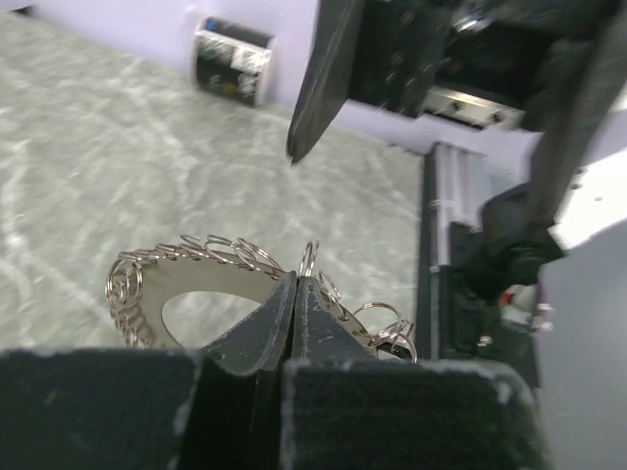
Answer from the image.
Depth estimate for point column 359, row 307, please.
456 mm
Find the depth of point column 206, row 382.
38 mm
Can you tell if point column 619, row 193 is closer to the camera than point column 547, row 68? Reply YES or NO.
NO
depth of point column 291, row 324
102 mm
Is the gap between the camera and point column 10, row 253 smaller than 270 mm? Reply YES or NO.
NO
Estimate the distance from the camera to point column 49, row 321.
363 mm
